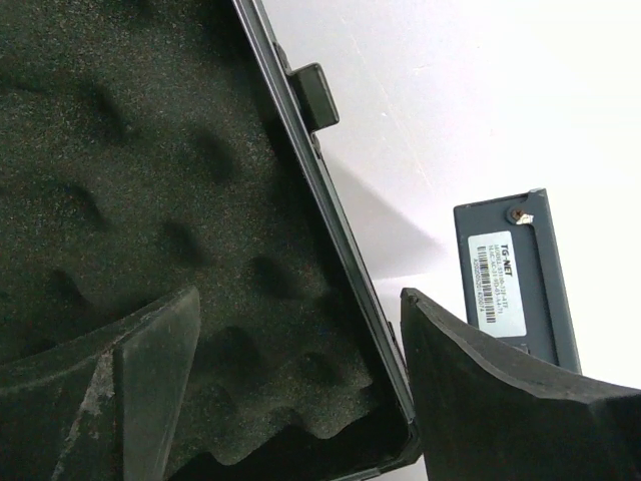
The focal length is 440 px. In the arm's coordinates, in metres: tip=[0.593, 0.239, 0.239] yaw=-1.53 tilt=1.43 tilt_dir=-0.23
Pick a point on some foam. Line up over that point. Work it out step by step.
Foam: pixel (82, 150)
Going straight down, the gripper lands at: (225, 304)
Offset right in the picture ≈ -0.057 m
Offset up in the picture ≈ 0.039 m
Picture right, in the arm's axes = (cos(yaw), sin(yaw)) = (cos(-1.53), sin(-1.53)) = (0.041, -0.999)
Picture up, in the arm's axes = (-sin(yaw), cos(yaw)) = (0.999, 0.041)
Move = offset right · picture right + offset up · picture up = -0.057 · (0.041, -0.999) + 0.039 · (0.999, 0.041) = (0.037, 0.059) m
Target = tip + move = (0.593, 0.239) + (0.037, 0.059) = (0.630, 0.298) m
Length of the move = √(0.037² + 0.059²) = 0.070 m
Lined up before moving (within 0.02 m)? 0.070 ≥ 0.02, so no
